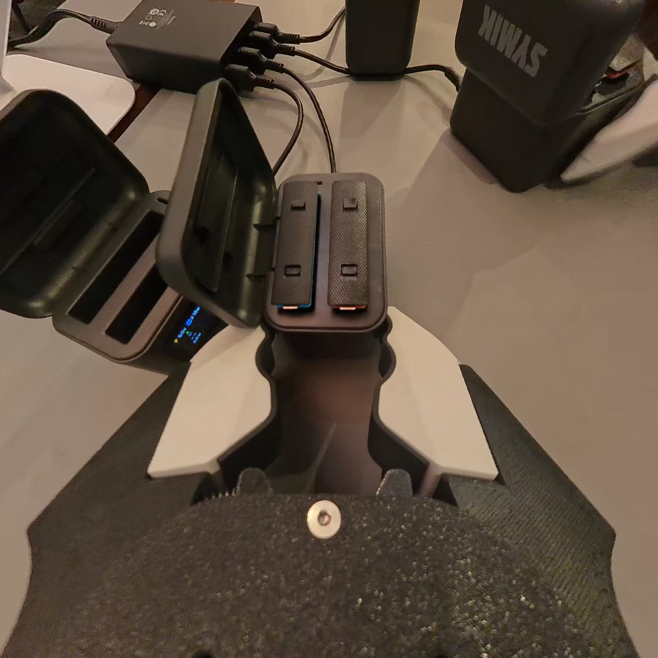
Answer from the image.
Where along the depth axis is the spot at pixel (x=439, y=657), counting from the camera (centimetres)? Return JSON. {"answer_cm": 3.7}
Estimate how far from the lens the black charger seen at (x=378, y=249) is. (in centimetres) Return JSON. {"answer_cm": 10.8}
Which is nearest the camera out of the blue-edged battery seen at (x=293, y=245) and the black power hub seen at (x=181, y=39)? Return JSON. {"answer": "blue-edged battery"}
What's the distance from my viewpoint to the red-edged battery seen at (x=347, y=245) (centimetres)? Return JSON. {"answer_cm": 10.5}
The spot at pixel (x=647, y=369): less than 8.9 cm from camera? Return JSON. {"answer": false}
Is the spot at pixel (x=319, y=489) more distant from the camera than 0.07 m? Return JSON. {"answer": true}
